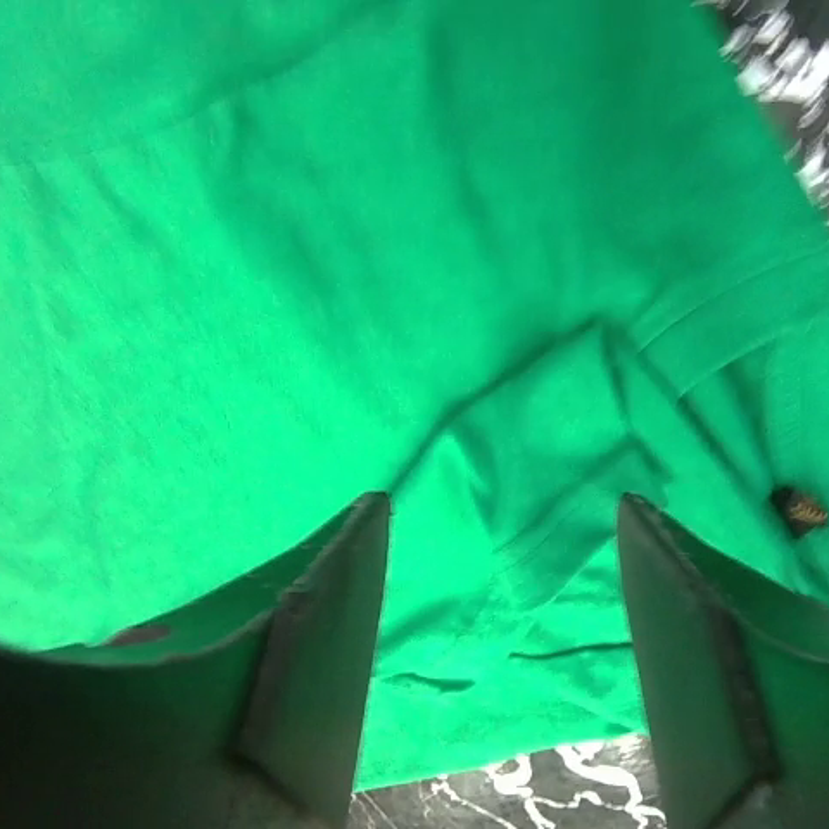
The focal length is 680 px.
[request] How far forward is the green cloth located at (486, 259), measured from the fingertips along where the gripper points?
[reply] Looks like 7.0 cm.
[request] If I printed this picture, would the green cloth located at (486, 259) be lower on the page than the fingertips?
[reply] No.
